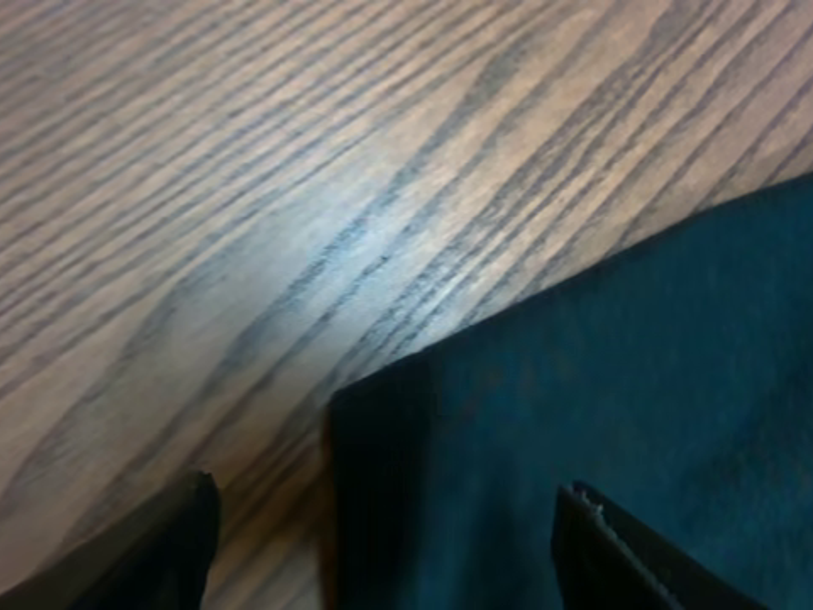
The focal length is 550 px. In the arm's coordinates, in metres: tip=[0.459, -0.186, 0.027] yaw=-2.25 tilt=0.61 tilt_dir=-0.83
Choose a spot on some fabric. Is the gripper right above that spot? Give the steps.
Fabric: at (702, 382)
Where the gripper would land: (371, 473)
Error right in the picture ≈ 0.081 m
Error up in the picture ≈ 0.022 m
Picture right, in the arm's axes = (cos(yaw), sin(yaw)) = (cos(-2.25), sin(-2.25)) = (-0.628, -0.778)
Picture up, in the arm's axes = (-sin(yaw), cos(yaw)) = (0.778, -0.628)
Move = error right · picture right + error up · picture up = 0.081 · (-0.628, -0.778) + 0.022 · (0.778, -0.628) = (-0.034, -0.077) m
New position = tip + move = (0.459, -0.186) + (-0.034, -0.077) = (0.425, -0.263) m
Distance to move = √((-0.034)² + (-0.077)²) = 0.084 m
Lined up (within 0.02 m)? 0.084 ≥ 0.02, so no
